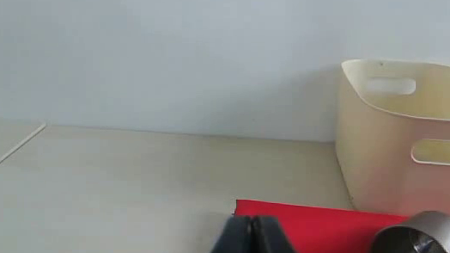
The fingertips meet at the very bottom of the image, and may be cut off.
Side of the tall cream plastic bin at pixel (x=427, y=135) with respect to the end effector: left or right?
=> Hmm, right.
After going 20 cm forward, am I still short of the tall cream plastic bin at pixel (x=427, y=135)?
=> yes
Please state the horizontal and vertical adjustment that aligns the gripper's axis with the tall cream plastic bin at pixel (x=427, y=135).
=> Shift 17.8 cm to the right and 8.0 cm down.
